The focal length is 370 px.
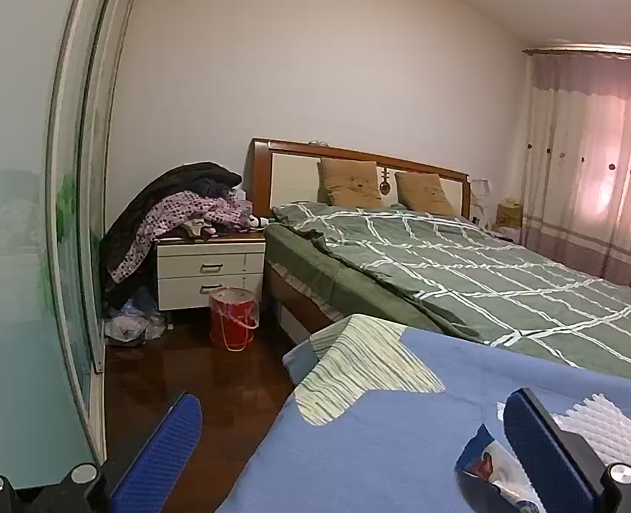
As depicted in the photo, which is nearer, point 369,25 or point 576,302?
point 576,302

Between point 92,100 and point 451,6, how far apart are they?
2.846 metres

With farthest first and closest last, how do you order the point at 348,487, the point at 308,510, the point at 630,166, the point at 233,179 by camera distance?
1. the point at 630,166
2. the point at 233,179
3. the point at 348,487
4. the point at 308,510

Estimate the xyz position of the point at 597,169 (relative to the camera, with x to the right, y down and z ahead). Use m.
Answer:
(2.368, -0.819, 2.450)

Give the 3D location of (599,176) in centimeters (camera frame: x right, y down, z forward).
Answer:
(238.1, -75.9, 243.8)

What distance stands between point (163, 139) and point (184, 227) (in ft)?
1.971

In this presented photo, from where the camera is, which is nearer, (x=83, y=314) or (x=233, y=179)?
(x=83, y=314)

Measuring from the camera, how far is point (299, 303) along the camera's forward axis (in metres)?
1.681

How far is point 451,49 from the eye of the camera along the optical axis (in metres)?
2.609

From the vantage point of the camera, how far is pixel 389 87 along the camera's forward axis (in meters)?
2.485

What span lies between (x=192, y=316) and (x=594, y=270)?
3.055 m

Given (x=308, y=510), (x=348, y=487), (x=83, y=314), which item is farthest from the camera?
(x=83, y=314)

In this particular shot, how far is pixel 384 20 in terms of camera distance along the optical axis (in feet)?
7.598

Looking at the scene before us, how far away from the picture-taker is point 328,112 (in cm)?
234.2

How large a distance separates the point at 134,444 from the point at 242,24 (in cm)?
241.7

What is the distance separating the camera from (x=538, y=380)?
1.124 feet

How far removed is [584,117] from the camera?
2.519m

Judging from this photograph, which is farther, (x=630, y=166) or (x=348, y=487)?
(x=630, y=166)

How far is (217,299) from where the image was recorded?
1.835m

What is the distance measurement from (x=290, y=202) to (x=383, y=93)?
107.3cm

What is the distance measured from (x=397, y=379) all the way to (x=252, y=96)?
212.5 centimetres

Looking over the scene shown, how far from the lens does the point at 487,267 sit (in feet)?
5.588

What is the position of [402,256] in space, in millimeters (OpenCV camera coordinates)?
(395, -4, 1667)
